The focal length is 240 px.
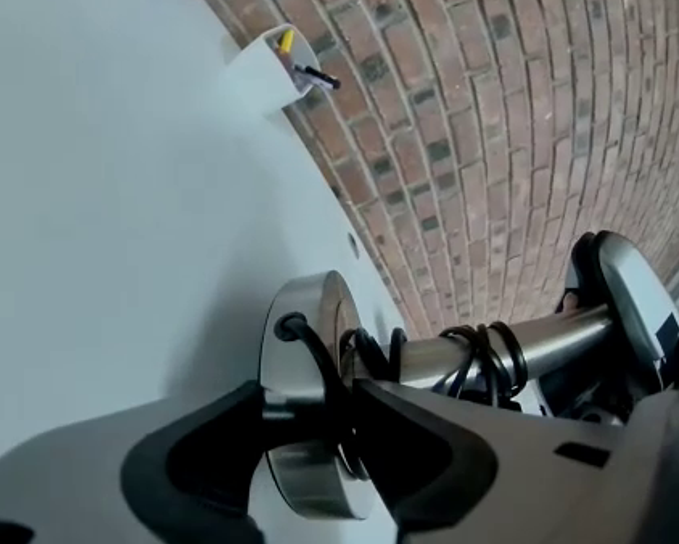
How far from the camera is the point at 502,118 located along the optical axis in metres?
0.379

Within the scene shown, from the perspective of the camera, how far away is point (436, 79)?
0.335 meters

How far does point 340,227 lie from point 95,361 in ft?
1.362

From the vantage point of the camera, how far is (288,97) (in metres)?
0.257

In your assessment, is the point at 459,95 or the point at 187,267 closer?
the point at 187,267

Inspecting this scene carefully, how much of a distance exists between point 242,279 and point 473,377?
0.169 m

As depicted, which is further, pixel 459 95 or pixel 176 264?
pixel 459 95

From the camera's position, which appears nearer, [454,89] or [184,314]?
[184,314]

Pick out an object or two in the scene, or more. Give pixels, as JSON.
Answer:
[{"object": "base disc", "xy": [288, 361]}]

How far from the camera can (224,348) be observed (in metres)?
0.148

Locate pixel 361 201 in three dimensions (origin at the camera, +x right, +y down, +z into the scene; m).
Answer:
(0.049, -0.154, 0.526)

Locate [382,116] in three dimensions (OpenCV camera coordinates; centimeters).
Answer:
(8.1, -27.3, 38.7)

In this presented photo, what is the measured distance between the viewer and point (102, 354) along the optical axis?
0.079 metres

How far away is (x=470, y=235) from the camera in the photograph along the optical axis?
611 millimetres

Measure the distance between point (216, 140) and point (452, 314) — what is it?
96.1cm

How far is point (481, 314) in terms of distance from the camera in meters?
0.936

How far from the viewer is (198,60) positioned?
0.606ft

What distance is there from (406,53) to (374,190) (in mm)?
265
